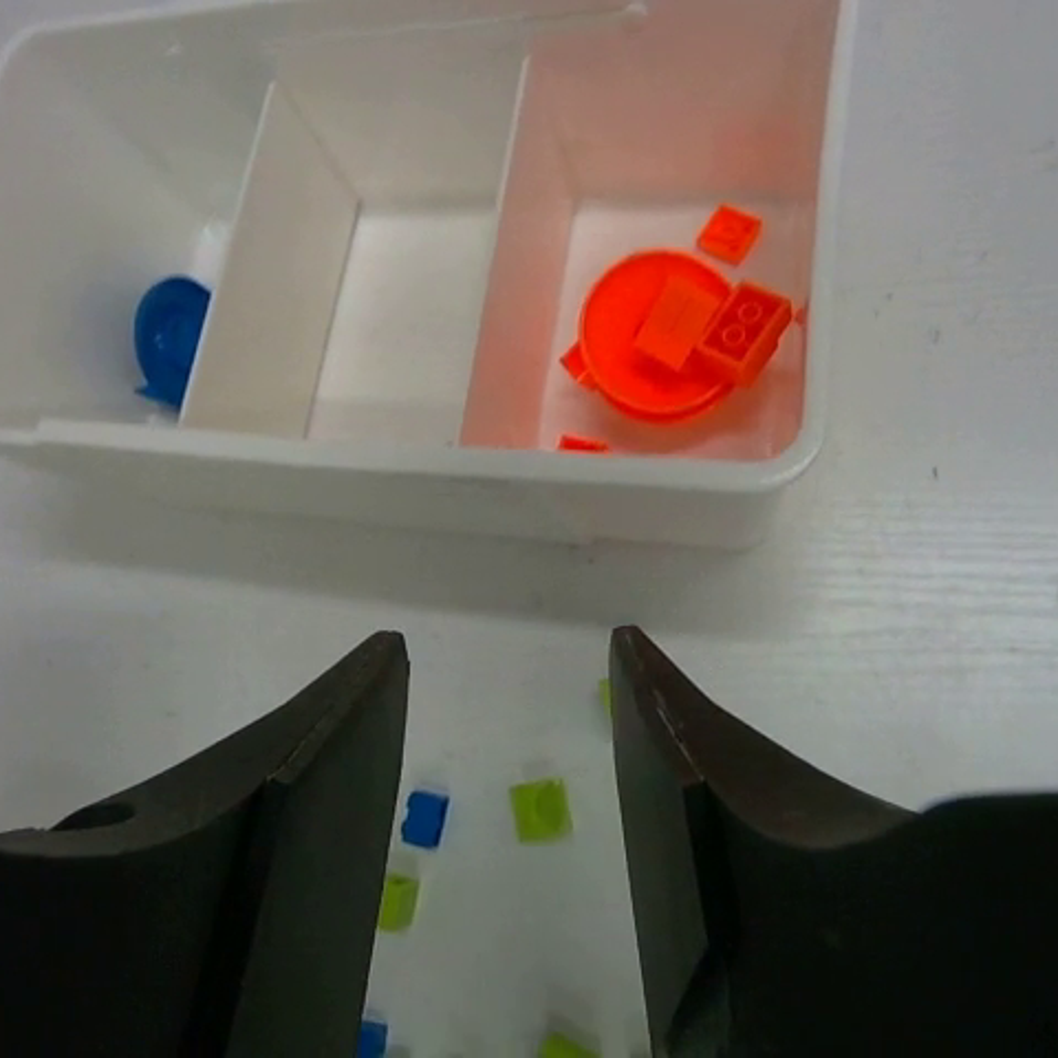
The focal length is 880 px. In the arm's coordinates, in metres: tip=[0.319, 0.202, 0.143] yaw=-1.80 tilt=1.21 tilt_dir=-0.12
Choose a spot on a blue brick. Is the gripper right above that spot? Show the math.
Blue brick: pixel (424, 825)
Spot straight below the gripper: (641, 723)
Offset right in the picture ≈ -0.066 m
Offset up in the picture ≈ -0.028 m
Picture right, in the arm's axes = (cos(yaw), sin(yaw)) = (cos(-1.80), sin(-1.80)) = (-0.227, -0.974)
Picture up, in the arm's axes = (-sin(yaw), cos(yaw)) = (0.974, -0.227)
Move = offset right * picture right + offset up * picture up = -0.066 * (-0.227, -0.974) + (-0.028) * (0.974, -0.227) = (-0.012, 0.071) m
Target = tip + move = (0.319, 0.202) + (-0.012, 0.071) = (0.307, 0.273) m
Distance to move = sqrt((-0.012)^2 + 0.071^2) = 0.072 m
Lined up (within 0.02 m)? 0.072 >= 0.02, so no
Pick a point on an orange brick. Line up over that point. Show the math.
Orange brick: pixel (682, 309)
Spot straight below the gripper: (641, 723)
Offset right in the picture ≈ 0.026 m
Offset up in the picture ≈ 0.107 m
Picture right, in the arm's axes = (cos(yaw), sin(yaw)) = (cos(-1.80), sin(-1.80)) = (-0.227, -0.974)
Picture up, in the arm's axes = (-sin(yaw), cos(yaw)) = (0.974, -0.227)
Move = offset right * picture right + offset up * picture up = 0.026 * (-0.227, -0.974) + 0.107 * (0.974, -0.227) = (0.098, -0.050) m
Target = tip + move = (0.319, 0.202) + (0.098, -0.050) = (0.417, 0.152) m
Distance to move = sqrt(0.098^2 + (-0.050)^2) = 0.110 m
Lined up to begin with (within 0.02 m)? 0.110 >= 0.02, so no
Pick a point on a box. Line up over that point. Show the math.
Box: pixel (397, 186)
Spot straight below the gripper: (641, 723)
Offset right in the picture ≈ -0.075 m
Offset up in the picture ≈ 0.194 m
Picture right, in the arm's axes = (cos(yaw), sin(yaw)) = (cos(-1.80), sin(-1.80)) = (-0.227, -0.974)
Picture up, in the arm's axes = (-sin(yaw), cos(yaw)) = (0.974, -0.227)
Move = offset right * picture right + offset up * picture up = -0.075 * (-0.227, -0.974) + 0.194 * (0.974, -0.227) = (0.206, 0.029) m
Target = tip + move = (0.319, 0.202) + (0.206, 0.029) = (0.525, 0.231) m
Distance to move = sqrt(0.206^2 + 0.029^2) = 0.208 m
Lined up to begin with (within 0.02 m)? 0.208 >= 0.02, so no
